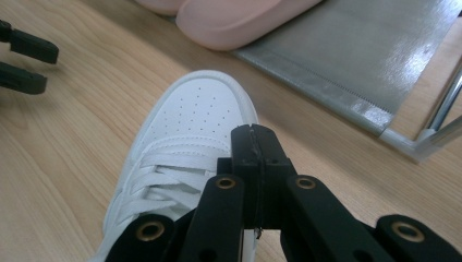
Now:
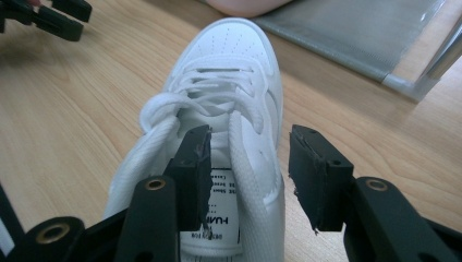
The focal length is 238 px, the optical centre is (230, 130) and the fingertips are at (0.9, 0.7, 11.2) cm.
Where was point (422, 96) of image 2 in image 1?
[423, 158]
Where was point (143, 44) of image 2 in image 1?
[112, 81]
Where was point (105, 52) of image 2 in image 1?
[71, 94]
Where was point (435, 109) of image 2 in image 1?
[437, 171]
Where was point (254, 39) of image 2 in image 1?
[230, 104]
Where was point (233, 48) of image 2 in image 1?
[203, 122]
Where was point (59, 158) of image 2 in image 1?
[12, 235]
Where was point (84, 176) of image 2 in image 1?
[41, 259]
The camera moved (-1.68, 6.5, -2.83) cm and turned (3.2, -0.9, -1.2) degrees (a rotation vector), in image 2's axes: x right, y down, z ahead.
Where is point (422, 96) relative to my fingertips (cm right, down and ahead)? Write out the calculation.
Match in image 1: (423, 158)
Lens distortion: small
Without the rotation = (423, 158) rotated by (-3.2, 0.9, 1.2) degrees = (430, 176)
Shift in y = 176 − 96 = 80 px
Pixels from centre = 176 − 130 = 46 px
Depth = (focal length × move down − pixels from centre × move ahead) / shift = (238 × 6.5 − 46 × (-2.83)) / 80 = (1547 − (-130.18)) / 80 = 1677.18 / 80 = 21.0 cm
Right of the camera ≈ 17.1 cm
Down from the camera ≈ -3.0 cm
Offset = (right, down, depth) − fingertips = (17.1, -3.0, 21.0) − (0.9, 0.7, 11.2) = (16.2, -3.7, 9.8) cm
Is that point where the fingertips would close? no
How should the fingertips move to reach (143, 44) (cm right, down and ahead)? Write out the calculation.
Match in image 1: (112, 81)
Lens distortion: small
Without the rotation = (112, 81) rotated by (-3.2, 0.9, 1.2) degrees = (119, 93)
Shift in y = 93 − 44 = 49 px
Pixels from centre = 93 − 130 = -37 px
Depth = (focal length × move down − pixels from centre × move ahead) / shift = (238 × 6.5 − (-37) × (-2.83)) / 49 = (1547 − 104.71) / 49 = 1442.29 / 49 = 29.4 cm
Right of the camera = (x − centre x) × depth / focal length = (143 − 230) × 29.4 / 238 = -10.7 cm
Down from the camera = (y − centre y) × depth / focal length = (44 − 130) × 29.4 / 238 = -10.6 cm
Offset = (right, down, depth) − fingertips = (-10.7, -10.6, 29.4) − (0.9, 0.7, 11.2) = (-11.6, -11.3, 18.2) cm
Is that point where the fingertips would close? no
